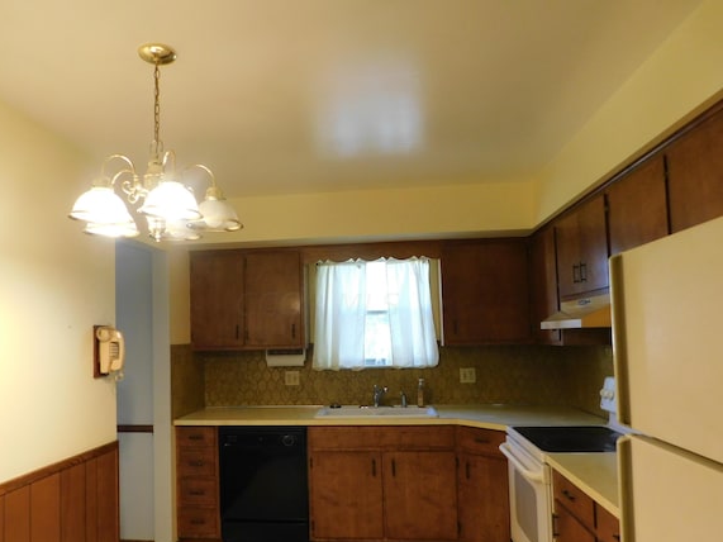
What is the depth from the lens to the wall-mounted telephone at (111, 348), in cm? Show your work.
Edge pixels: (108, 325), (108, 376)
Real size parallel to the image plane ≈ 26.9 cm
Size in pixels = 376 - 325 = 51 px
Focal length ≈ 480 px
Depth = focal length * real size / size in pixels = 480 * 26.9 / 51 = 253.2 cm
